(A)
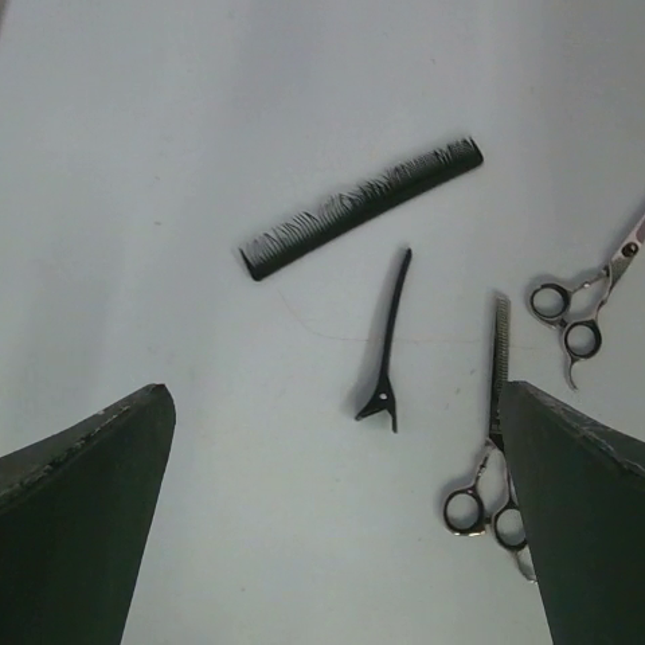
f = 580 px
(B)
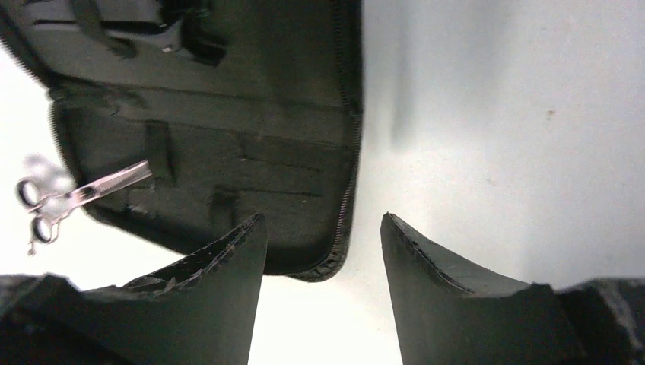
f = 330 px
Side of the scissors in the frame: left.
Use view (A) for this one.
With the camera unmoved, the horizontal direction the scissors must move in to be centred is left.
